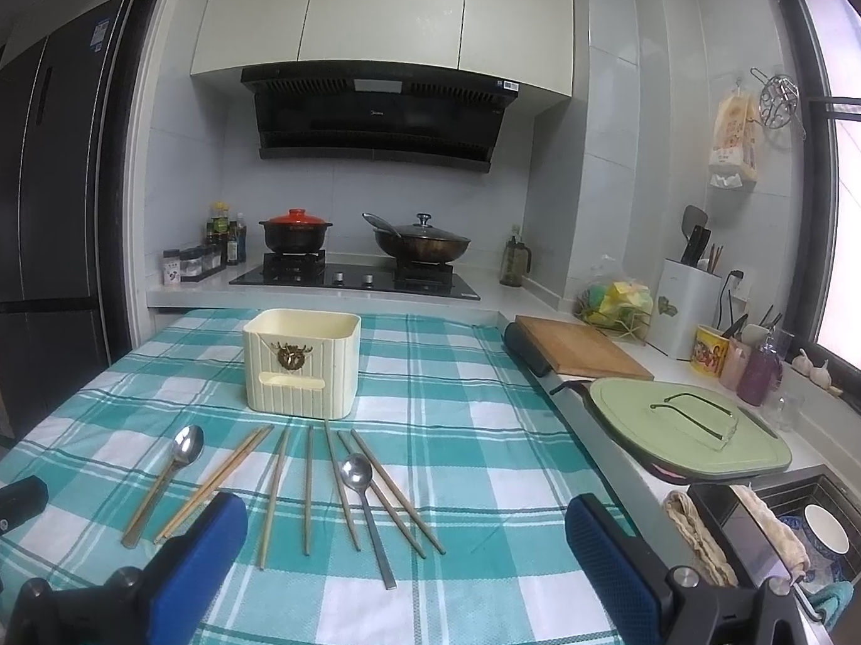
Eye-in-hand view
<question>How wide must the gripper open to fit around the cream utensil holder @ (301, 357)? Roughly is fine.</question>
<answer>The physical width of the cream utensil holder @ (301, 357) comes out to 16cm.</answer>
